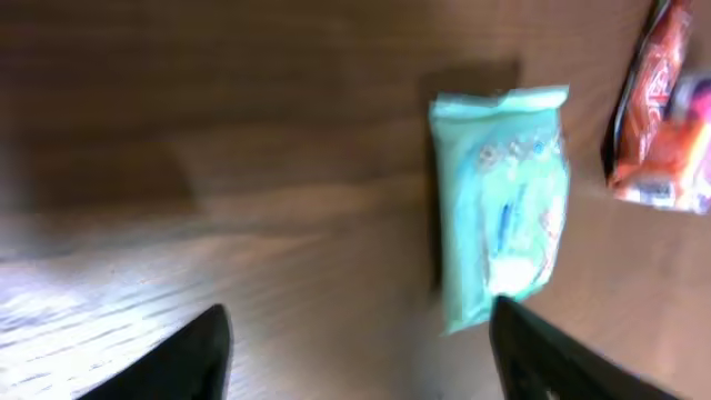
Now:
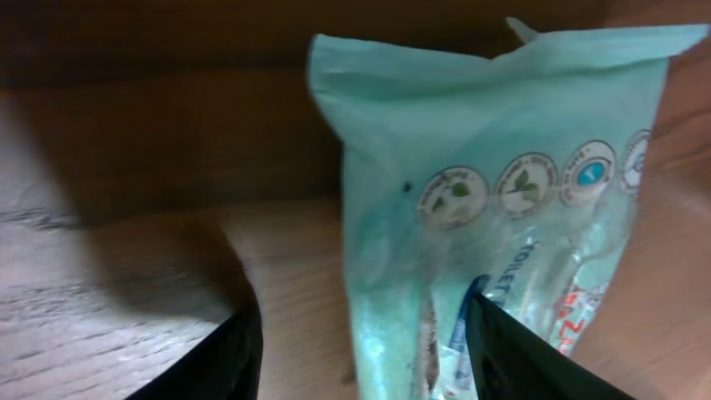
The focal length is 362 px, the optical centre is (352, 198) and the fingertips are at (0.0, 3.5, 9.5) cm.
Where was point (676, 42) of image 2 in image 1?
[557, 99]
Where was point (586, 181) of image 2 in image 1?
[537, 151]
